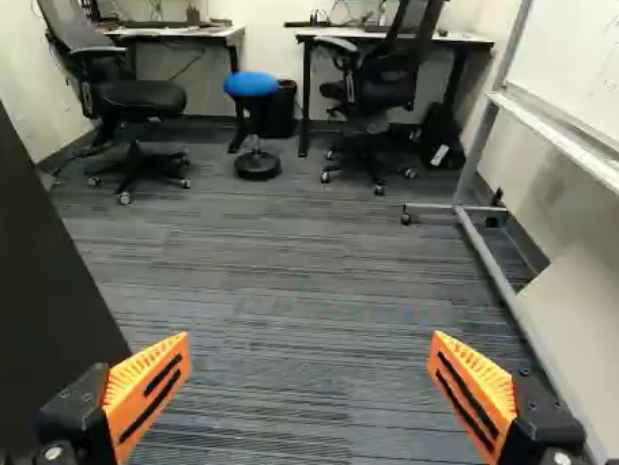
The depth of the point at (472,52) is 2.46 m.
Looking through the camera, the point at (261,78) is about 2.00 m away.
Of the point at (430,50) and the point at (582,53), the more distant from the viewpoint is the point at (430,50).
